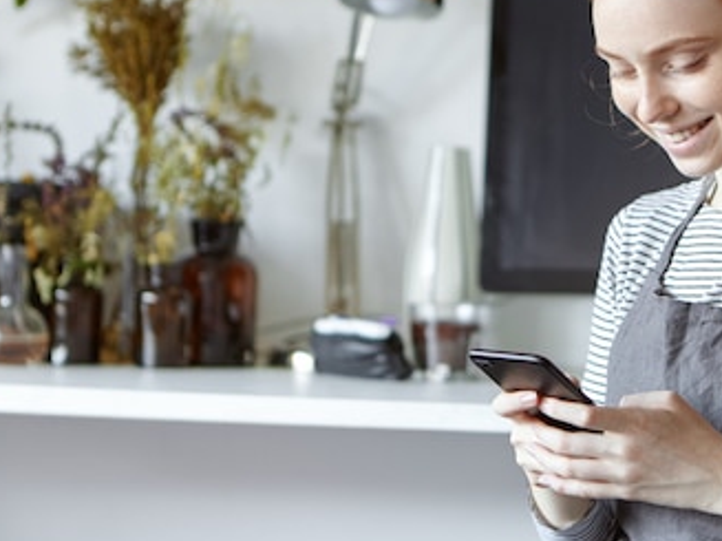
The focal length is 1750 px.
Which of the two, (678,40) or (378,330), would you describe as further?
(378,330)

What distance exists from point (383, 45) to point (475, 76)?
0.13 metres

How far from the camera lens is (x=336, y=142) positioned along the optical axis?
225cm

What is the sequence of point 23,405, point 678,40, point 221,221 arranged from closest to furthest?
point 678,40
point 23,405
point 221,221

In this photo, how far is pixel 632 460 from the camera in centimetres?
107

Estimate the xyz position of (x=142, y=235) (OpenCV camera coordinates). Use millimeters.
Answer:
(-276, -45, 2251)

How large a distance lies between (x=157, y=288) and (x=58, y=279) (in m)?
0.13

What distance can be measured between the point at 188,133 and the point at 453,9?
379 millimetres

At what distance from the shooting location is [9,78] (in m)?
2.44

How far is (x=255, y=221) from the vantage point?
2363 mm

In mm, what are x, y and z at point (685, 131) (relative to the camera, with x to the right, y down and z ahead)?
(215, -92, 1154)

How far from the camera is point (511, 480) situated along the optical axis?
2.29 meters

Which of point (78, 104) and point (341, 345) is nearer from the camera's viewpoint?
point (341, 345)

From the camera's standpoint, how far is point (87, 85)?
7.93 ft

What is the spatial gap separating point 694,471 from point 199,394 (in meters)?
0.83

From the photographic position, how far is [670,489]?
1084 millimetres

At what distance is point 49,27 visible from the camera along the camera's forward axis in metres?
2.42

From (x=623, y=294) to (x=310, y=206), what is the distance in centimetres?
106

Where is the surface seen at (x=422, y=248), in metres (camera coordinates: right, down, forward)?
(0.08, -0.03, 2.14)

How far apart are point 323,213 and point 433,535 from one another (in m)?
0.45

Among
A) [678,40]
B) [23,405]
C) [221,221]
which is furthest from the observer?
[221,221]

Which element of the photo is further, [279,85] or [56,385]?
[279,85]

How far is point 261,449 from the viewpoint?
92.8 inches
